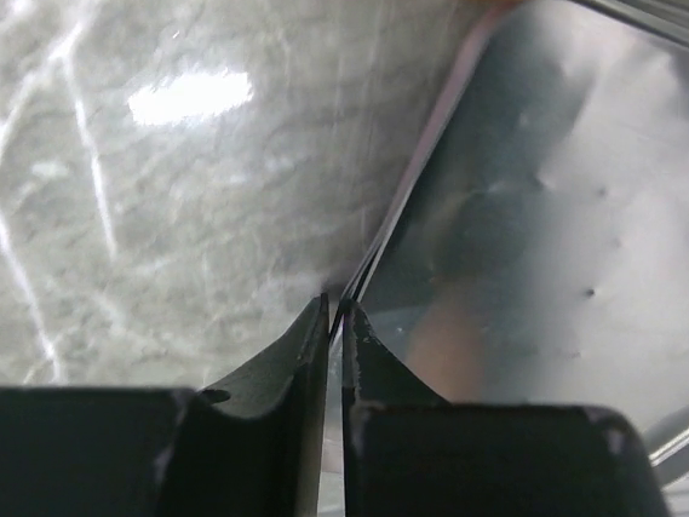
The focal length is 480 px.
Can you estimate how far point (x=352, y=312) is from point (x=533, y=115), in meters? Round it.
~0.07 m
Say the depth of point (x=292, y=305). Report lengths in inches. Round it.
Point (x=292, y=305) sits about 6 in away.
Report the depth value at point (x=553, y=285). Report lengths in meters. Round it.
0.15 m.
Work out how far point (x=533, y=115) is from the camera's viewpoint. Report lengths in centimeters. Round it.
Roughly 12 cm.
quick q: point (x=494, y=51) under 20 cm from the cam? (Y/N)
Y.
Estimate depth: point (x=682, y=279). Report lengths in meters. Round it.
Approximately 0.15 m.
